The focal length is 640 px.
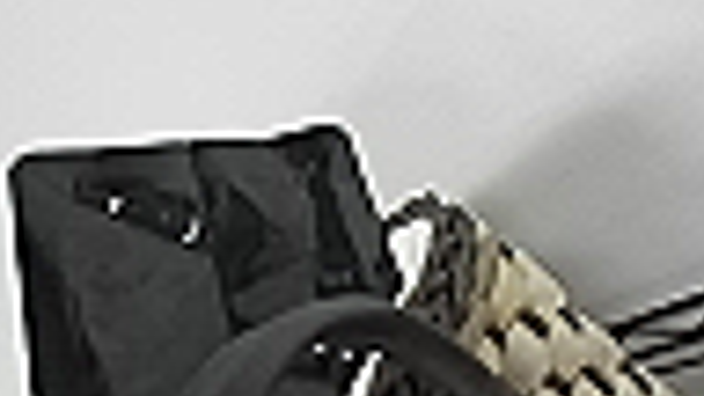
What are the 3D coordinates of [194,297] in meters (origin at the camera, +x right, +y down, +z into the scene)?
(-0.052, 0.033, 0.205)

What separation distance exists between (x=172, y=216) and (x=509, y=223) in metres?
0.22

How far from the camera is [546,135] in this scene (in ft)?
1.10

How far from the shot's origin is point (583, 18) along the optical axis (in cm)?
29.3

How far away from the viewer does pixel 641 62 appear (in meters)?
0.29

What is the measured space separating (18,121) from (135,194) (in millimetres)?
343

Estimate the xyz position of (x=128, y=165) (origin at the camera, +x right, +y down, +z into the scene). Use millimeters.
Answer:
(-77, -11, 213)

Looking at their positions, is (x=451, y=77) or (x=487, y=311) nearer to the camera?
(x=487, y=311)

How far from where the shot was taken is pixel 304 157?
0.776 feet

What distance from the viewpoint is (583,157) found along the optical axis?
334mm

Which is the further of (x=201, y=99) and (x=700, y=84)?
(x=201, y=99)

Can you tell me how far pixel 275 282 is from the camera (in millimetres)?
217

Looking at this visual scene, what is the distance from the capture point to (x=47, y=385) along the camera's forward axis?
178 mm

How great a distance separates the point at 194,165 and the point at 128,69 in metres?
0.22

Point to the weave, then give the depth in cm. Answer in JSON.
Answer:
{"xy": [575, 385], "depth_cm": 19.1}

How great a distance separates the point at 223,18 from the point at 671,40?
223 millimetres

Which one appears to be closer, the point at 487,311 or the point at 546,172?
the point at 487,311

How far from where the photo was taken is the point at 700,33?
0.917 ft
